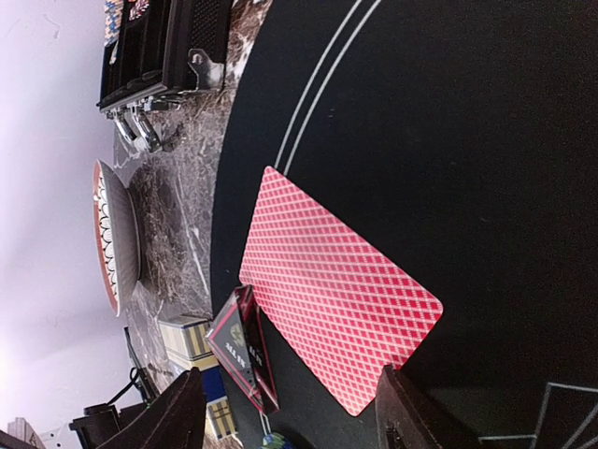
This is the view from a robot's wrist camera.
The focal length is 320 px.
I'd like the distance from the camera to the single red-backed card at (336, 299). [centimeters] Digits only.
10.9
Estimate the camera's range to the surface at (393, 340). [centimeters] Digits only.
9.2
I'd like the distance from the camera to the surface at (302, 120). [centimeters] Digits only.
11.2
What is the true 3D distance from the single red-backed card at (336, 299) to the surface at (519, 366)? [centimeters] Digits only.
6.4
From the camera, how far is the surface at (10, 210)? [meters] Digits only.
0.396
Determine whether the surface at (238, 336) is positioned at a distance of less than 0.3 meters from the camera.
Yes.
